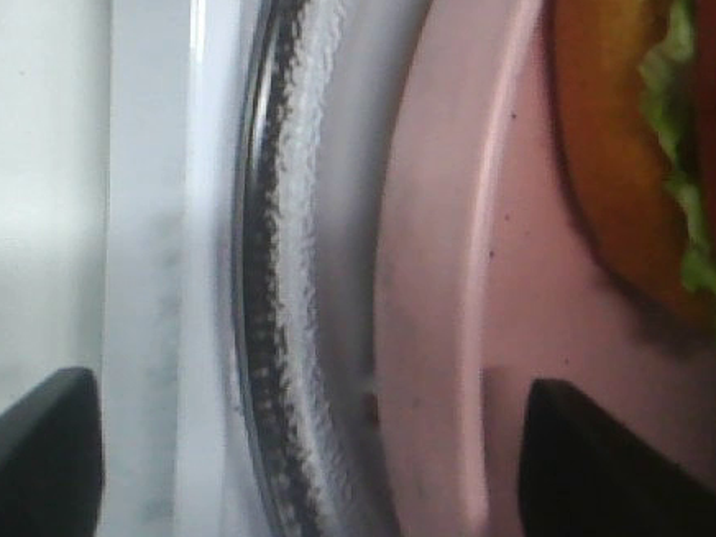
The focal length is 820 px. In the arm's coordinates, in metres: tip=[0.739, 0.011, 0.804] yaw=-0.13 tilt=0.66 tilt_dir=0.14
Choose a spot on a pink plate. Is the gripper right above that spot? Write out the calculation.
Pink plate: at (486, 207)
Where the gripper would land: (322, 432)
Error right in the picture ≈ 0.004 m
Error up in the picture ≈ 0.037 m
Picture right, in the arm's axes = (cos(yaw), sin(yaw)) = (cos(-0.13), sin(-0.13)) = (0.992, -0.130)
Picture up, in the arm's axes = (-sin(yaw), cos(yaw)) = (0.130, 0.992)
Move = error right × picture right + error up × picture up = 0.004 × (0.992, -0.130) + 0.037 × (0.130, 0.992) = (0.009, 0.036) m
Goal = tip + move = (0.739, 0.011) + (0.009, 0.036) = (0.748, 0.047) m
Distance to move = √(0.009² + 0.036²) = 0.037 m
Lined up (within 0.02 m)? 0.037 ≥ 0.02, so no
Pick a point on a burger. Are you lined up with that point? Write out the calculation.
Burger: at (698, 36)
Where the gripper would land: (322, 432)
Error right in the picture ≈ 0.049 m
Error up in the picture ≈ 0.057 m
Picture right, in the arm's axes = (cos(yaw), sin(yaw)) = (cos(-0.13), sin(-0.13)) = (0.992, -0.130)
Picture up, in the arm's axes = (-sin(yaw), cos(yaw)) = (0.130, 0.992)
Move = error right × picture right + error up × picture up = 0.049 × (0.992, -0.130) + 0.057 × (0.130, 0.992) = (0.056, 0.050) m
Goal = tip + move = (0.739, 0.011) + (0.056, 0.050) = (0.795, 0.061) m
Distance to move = √(0.056² + 0.050²) = 0.075 m
Lined up (within 0.02 m)? 0.075 ≥ 0.02, so no
